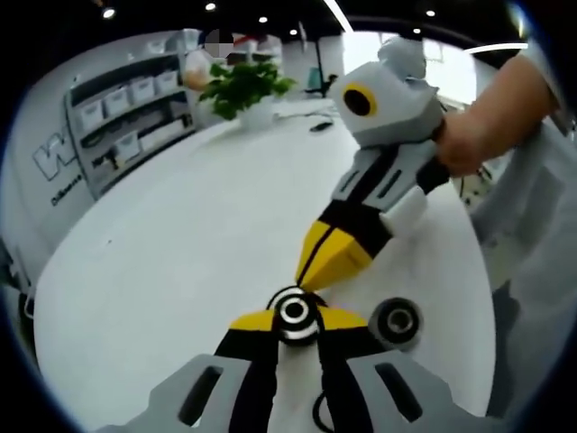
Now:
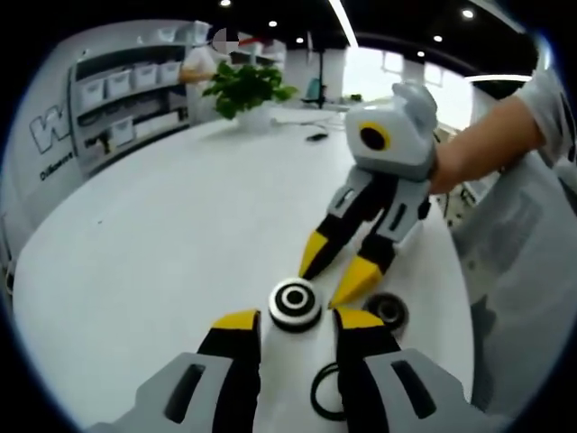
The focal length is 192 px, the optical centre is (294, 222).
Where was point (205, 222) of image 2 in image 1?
[207, 231]
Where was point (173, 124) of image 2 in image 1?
[178, 132]
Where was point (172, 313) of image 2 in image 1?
[177, 328]
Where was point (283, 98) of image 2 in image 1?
[281, 92]
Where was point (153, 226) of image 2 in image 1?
[158, 240]
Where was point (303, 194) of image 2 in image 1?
[307, 189]
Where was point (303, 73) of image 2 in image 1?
[301, 64]
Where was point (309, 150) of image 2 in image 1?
[314, 140]
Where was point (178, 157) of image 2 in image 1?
[182, 165]
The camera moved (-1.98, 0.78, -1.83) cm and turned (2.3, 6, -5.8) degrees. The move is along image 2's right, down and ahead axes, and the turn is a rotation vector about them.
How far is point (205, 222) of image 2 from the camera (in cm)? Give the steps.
In image 1: (207, 231)
Lens distortion: too large to triangulate
Depth by eye ≈ 24.0 cm
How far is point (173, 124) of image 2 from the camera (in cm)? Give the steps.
In image 1: (178, 132)
Lens distortion: too large to triangulate
Depth by eye ≈ 187.2 cm
